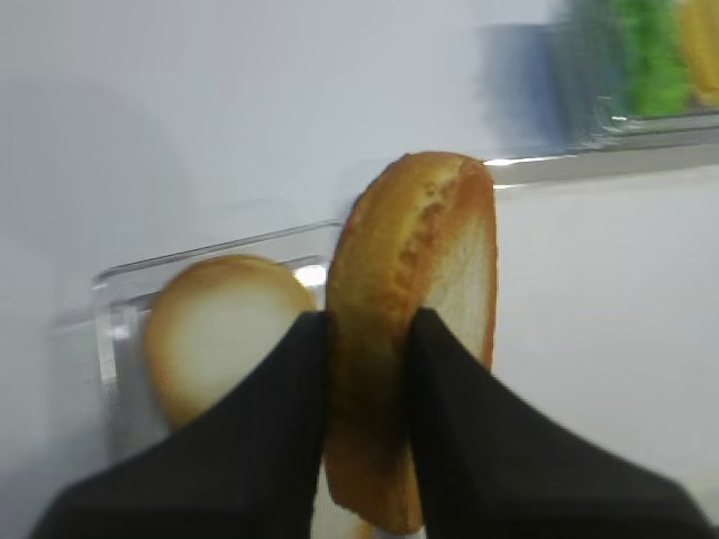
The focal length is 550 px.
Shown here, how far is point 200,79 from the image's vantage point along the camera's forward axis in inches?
14.63

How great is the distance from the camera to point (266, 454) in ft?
0.211

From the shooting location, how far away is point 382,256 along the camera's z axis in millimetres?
118

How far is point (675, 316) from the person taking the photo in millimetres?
389

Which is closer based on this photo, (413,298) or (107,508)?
(107,508)

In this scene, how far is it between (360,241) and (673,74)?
373mm

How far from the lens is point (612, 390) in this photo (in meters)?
0.366

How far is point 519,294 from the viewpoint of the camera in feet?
1.217

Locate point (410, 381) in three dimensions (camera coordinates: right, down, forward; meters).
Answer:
(0.010, 0.027, 0.108)

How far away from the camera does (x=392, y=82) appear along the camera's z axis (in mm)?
396

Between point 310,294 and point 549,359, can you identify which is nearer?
point 310,294

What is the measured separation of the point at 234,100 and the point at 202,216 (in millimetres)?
84

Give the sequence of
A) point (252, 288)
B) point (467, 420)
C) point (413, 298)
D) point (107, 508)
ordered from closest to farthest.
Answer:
point (107, 508), point (467, 420), point (413, 298), point (252, 288)

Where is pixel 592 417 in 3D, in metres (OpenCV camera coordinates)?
(0.150, 0.112, 0.359)

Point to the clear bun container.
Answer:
(112, 291)

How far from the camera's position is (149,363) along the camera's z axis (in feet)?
0.946

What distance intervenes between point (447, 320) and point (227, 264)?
181mm

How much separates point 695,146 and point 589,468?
0.446 metres
